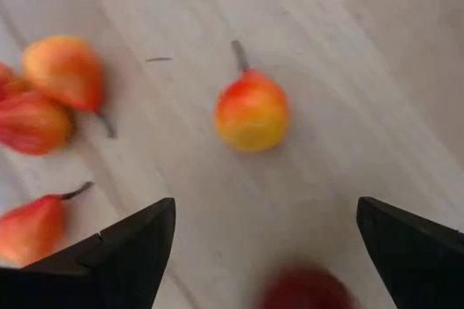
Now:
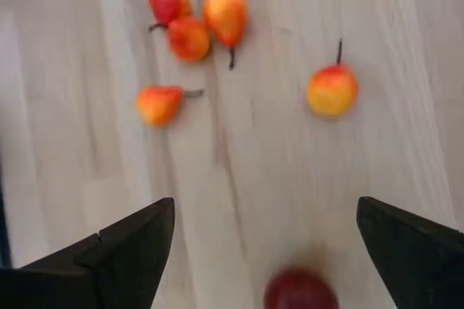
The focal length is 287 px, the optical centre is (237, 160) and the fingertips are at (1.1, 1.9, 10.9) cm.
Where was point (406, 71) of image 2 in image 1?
[340, 45]
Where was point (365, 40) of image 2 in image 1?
[268, 28]
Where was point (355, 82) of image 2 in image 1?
[279, 89]
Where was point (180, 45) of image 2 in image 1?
[22, 139]
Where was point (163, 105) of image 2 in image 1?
[37, 227]
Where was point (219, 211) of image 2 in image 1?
out of view
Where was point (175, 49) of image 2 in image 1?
[17, 149]
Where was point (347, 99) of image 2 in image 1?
[279, 117]
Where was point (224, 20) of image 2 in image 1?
[61, 82]
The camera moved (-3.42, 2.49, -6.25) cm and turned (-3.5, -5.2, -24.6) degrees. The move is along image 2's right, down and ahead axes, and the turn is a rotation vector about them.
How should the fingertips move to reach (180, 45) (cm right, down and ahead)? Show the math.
Same point in image 1: (22, 139)
Lens distortion: small
Without the rotation = (22, 139) rotated by (3.5, 5.2, 24.6) degrees = (87, 45)
Disparity in x = 87 − 180 = -93 px
Pixels from centre = 87 − 237 = -150 px
Depth = (focal length × move right − pixels from centre × move ahead) ÷ disparity = (287 × (-3.42) − (-150) × (-6.25)) ÷ (-93) = (-981.54 − 937.5) ÷ (-93) = -1919.04 ÷ (-93) = 20.6 cm
Right of the camera = (x − centre x) × depth ÷ focal length = (180 − 237) × 20.6 ÷ 287 = -4.1 cm
Down from the camera = (y − centre y) × depth ÷ focal length = (45 − 160) × 20.6 ÷ 287 = -8.3 cm
Offset = (right, down, depth) − fingertips = (-4.1, -8.3, 20.6) − (1.1, 1.9, 10.9) = (-5.2, -10.2, 9.7) cm
Between the fingers? no
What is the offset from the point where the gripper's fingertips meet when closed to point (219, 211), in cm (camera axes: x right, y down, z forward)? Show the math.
Same point in image 1: out of view, so can't triangulate
Estimated depth ≈ 21.7 cm
Right of the camera = (x − centre x) × depth ÷ focal length = (219 − 237) × 21.7 ÷ 287 = -1.4 cm
Down from the camera = (y − centre y) × depth ÷ focal length = (211 − 160) × 21.7 ÷ 287 = 3.9 cm
Offset = (right, down, depth) − fingertips = (-1.4, 3.9, 21.7) − (1.1, 1.9, 10.9) = (-2.5, 2.0, 10.8) cm
Between the fingers? no
